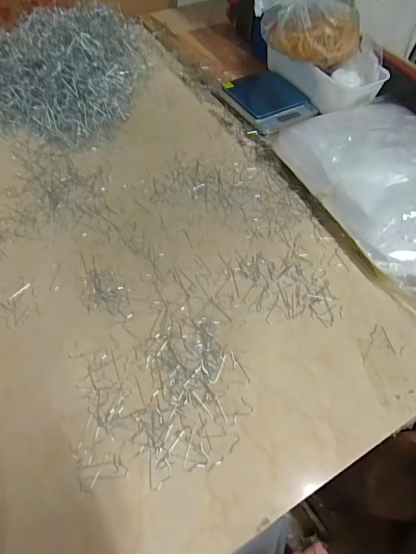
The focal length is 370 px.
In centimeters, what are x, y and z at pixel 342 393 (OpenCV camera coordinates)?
(12.6, 11.0, 34.8)

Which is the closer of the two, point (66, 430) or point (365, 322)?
point (66, 430)

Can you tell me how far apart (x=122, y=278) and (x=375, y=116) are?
38.3 cm

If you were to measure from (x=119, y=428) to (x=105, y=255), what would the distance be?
187 mm

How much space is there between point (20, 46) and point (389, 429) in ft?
2.14

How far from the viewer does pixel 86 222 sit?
1.454ft

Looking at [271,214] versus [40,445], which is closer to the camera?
[40,445]

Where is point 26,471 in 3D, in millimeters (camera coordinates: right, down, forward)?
(-146, 156, 298)

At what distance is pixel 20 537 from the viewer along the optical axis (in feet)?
0.89

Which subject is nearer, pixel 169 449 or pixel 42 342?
pixel 169 449

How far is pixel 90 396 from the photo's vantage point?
332 mm

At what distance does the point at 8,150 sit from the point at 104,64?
192 mm

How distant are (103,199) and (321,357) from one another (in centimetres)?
31.4

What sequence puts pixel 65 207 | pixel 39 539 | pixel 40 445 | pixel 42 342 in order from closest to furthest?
pixel 39 539, pixel 40 445, pixel 42 342, pixel 65 207

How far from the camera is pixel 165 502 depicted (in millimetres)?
291

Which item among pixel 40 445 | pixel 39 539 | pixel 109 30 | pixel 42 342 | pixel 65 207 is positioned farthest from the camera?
pixel 109 30

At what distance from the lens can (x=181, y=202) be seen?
470mm

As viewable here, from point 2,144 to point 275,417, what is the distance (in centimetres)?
48.9

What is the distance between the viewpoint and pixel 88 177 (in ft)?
1.59

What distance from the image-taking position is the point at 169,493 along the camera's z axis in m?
0.29

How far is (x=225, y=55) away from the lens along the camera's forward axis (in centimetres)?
66.1

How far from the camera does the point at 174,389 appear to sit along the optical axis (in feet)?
1.11

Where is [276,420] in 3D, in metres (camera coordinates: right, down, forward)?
(0.062, 0.129, 0.331)
